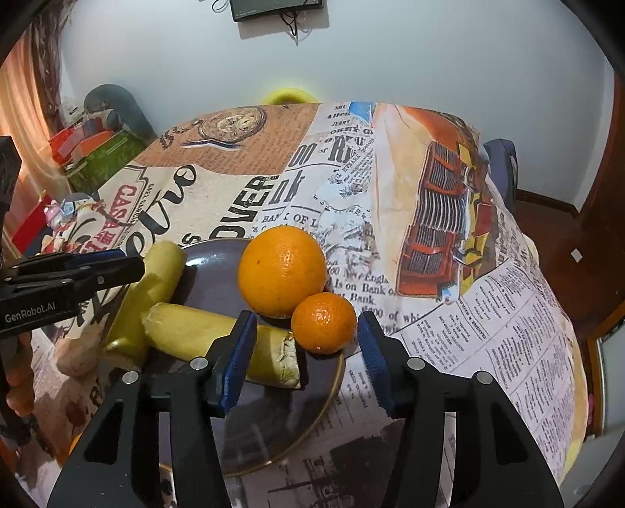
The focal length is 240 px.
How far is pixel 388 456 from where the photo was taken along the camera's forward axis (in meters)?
0.100

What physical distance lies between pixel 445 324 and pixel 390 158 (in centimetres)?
20.3

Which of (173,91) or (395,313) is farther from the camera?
(173,91)

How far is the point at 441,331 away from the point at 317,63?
1.158 metres

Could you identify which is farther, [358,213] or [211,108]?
[211,108]

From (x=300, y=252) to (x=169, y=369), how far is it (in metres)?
0.129

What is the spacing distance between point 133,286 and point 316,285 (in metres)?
0.140

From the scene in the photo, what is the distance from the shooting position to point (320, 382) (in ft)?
0.419

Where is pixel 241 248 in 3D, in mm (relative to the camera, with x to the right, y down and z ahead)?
(-56, -9, 208)

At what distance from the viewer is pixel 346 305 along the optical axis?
129 mm

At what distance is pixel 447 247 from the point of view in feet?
0.631

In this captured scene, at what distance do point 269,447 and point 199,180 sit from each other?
0.332 metres

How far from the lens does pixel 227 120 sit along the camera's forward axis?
1.322 feet

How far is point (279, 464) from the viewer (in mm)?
106

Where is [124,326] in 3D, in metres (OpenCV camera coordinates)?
(-0.126, 0.048, 0.130)

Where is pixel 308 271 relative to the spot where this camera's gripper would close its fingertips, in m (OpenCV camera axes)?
(0.001, -0.029, 0.015)

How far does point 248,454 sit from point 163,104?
5.170 feet

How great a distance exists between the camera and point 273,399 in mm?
129

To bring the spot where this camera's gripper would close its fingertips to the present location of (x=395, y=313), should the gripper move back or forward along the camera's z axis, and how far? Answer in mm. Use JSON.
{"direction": "forward", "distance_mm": 32}

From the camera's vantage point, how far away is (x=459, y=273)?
0.173 m

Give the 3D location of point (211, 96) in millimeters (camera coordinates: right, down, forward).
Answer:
(-491, -854, 995)

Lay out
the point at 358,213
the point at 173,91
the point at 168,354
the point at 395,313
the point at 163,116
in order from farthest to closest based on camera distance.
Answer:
1. the point at 163,116
2. the point at 173,91
3. the point at 358,213
4. the point at 395,313
5. the point at 168,354

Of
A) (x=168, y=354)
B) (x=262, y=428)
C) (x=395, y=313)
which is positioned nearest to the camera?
(x=262, y=428)

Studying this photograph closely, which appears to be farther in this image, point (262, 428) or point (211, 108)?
point (211, 108)

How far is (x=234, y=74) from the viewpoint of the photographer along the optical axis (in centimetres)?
90.0

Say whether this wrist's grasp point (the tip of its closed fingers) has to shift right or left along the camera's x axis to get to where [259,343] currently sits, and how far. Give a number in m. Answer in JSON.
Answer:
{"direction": "left", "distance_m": 0.027}

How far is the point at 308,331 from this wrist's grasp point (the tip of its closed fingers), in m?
0.004
